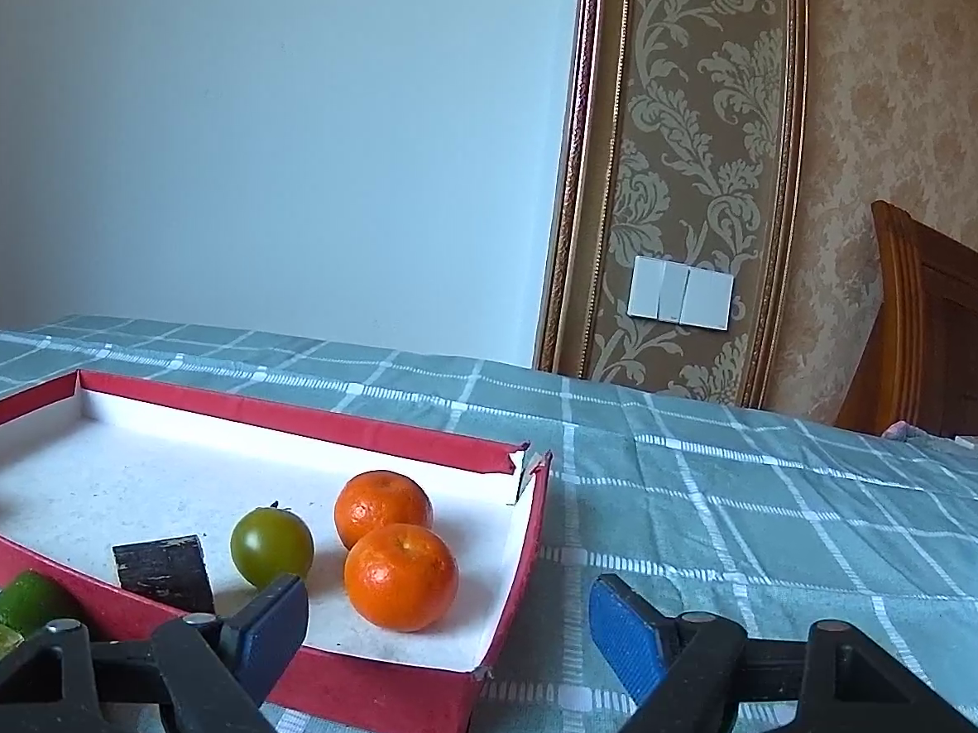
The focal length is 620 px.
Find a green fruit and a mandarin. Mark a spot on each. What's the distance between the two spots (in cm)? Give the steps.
Green fruit: at (270, 542), depth ≈ 23.8 cm
Mandarin: at (403, 575), depth ≈ 22.5 cm
Gap across the image ≈ 5.5 cm
Depth gap = 23.8 - 22.5 = 1.3 cm
Total distance = sqrt(gap across the image^2 + depth gap^2) = sqrt(5.5^2 + 1.3^2) = 5.7 cm
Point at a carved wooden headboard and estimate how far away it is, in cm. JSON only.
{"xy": [959, 351], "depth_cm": 92.2}
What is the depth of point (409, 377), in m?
0.587
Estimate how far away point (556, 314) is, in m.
0.860
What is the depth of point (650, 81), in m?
0.766
